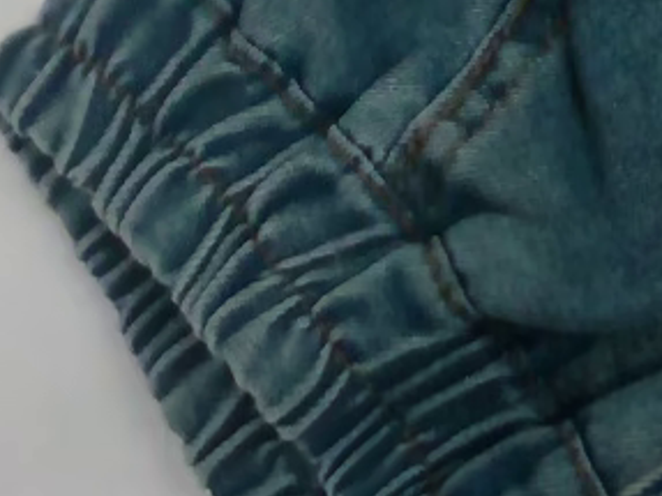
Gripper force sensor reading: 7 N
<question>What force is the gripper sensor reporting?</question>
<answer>7 N</answer>
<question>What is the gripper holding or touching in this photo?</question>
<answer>No gripper is visible in the photo, so nothing can be seen being held or touched by one.</answer>
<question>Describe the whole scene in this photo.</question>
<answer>The photo is a close-up of a blue denim garment with a gathered, elasticated band running diagonally across it. Brownish stitching follows the band and the seams. A plain pale grey surface or background shows in the lower left corner.</answer>
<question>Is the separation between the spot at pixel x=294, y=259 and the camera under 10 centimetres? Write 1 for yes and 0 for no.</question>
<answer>0</answer>
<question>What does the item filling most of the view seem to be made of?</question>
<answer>It seems to be made of denim fabric.</answer>
